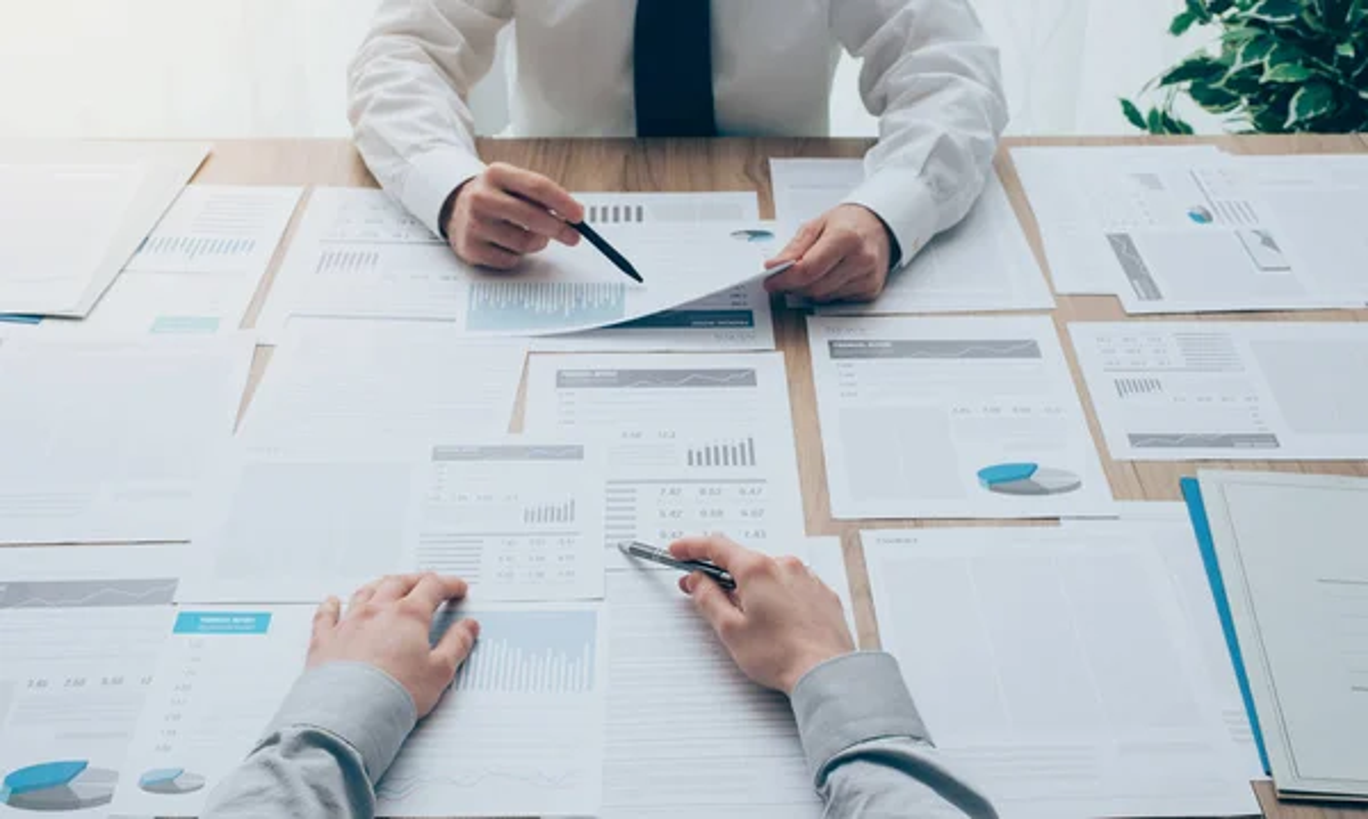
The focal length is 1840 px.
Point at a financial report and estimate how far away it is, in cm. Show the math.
Position in the image: (951, 420)
Opposite edges: (817, 386), (1097, 459)
Size in pixels = √((1097 − 817)² + (459 − 386)²) = 289 px
Actual size ≈ 22.4 cm
Depth = focal length × actual size ÷ size in pixels = 1840 × 22.4 ÷ 289 = 142.6 cm
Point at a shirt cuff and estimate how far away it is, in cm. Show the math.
Position in the image: (352, 710)
Opposite edges: (290, 690), (411, 728)
Size in pixels = √((411 − 290)² + (728 − 690)²) = 127 px
Actual size ≈ 8.2 cm
Depth = focal length × actual size ÷ size in pixels = 1840 × 8.2 ÷ 127 = 118.8 cm
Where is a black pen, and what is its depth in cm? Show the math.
Position in the image: (678, 562)
Opposite edges: (619, 544), (735, 580)
Size in pixels = √((735 − 619)² + (580 − 544)²) = 121 px
Actual size ≈ 8.7 cm
Depth = focal length × actual size ÷ size in pixels = 1840 × 8.7 ÷ 121 = 132.3 cm
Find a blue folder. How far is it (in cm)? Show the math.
Position in the image: (1223, 605)
Opposite edges: (1189, 477), (1268, 774)
Size in pixels = √((1268 − 1189)² + (774 − 477)²) = 307 px
Actual size ≈ 22.6 cm
Depth = focal length × actual size ÷ size in pixels = 1840 × 22.6 ÷ 307 = 135.5 cm
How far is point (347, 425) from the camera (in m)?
1.408
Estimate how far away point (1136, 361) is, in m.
1.478
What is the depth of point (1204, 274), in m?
1.567
